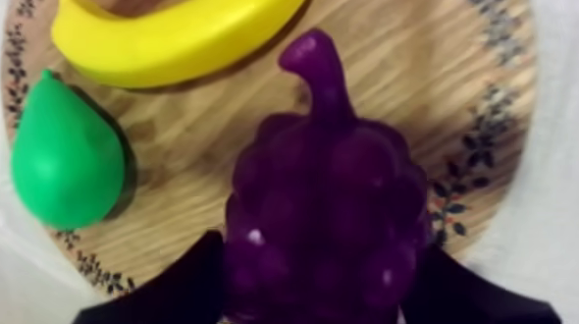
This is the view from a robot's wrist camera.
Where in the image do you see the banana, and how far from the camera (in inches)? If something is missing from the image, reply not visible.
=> (178, 36), 5.9 inches
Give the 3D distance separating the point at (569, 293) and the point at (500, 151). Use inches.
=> 4.3 inches
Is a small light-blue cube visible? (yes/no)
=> no
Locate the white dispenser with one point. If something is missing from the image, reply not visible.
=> not visible
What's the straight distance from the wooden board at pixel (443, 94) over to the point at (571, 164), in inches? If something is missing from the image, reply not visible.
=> 3.3 inches
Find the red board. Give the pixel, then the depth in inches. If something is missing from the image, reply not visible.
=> not visible
